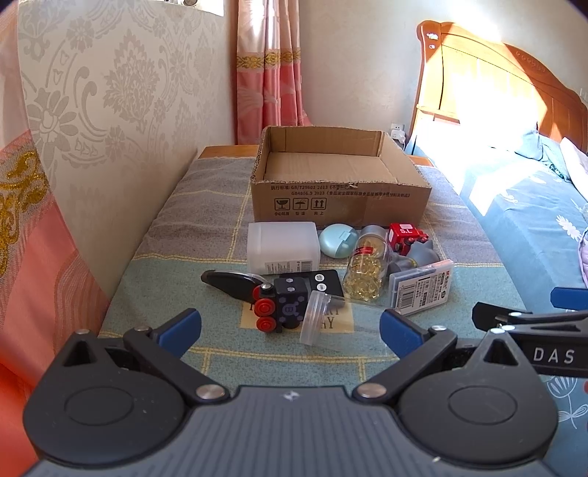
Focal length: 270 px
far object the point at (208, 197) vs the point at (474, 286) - The point at (208, 197)
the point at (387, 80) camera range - 131 cm
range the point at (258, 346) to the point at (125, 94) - 36 cm
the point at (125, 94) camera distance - 28 cm
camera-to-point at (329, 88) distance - 136 cm
